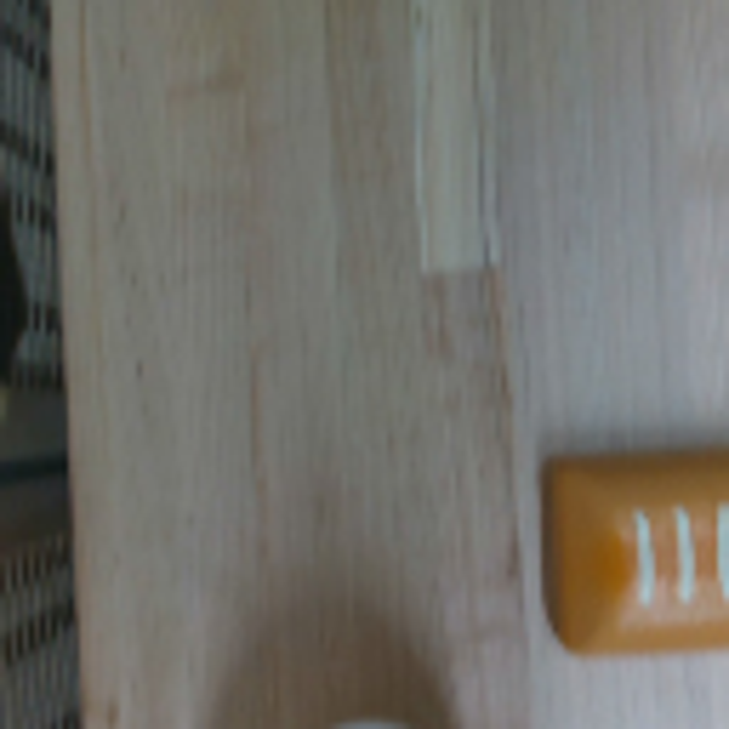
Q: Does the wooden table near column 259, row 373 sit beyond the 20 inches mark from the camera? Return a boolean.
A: false
